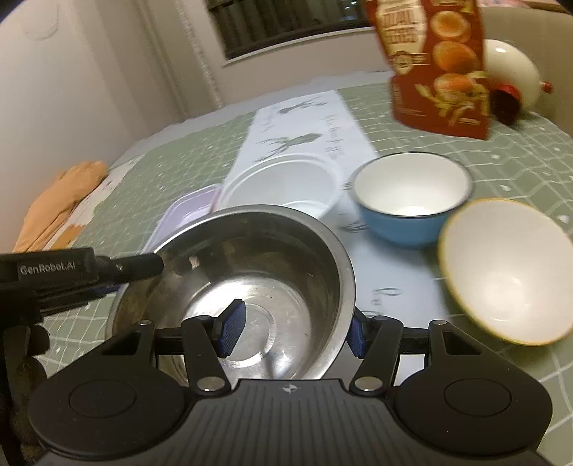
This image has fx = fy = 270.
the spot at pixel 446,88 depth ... 40cm
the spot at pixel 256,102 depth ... 107cm
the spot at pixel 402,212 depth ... 31cm
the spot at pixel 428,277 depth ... 24cm
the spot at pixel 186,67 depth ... 174cm
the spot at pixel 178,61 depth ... 170cm
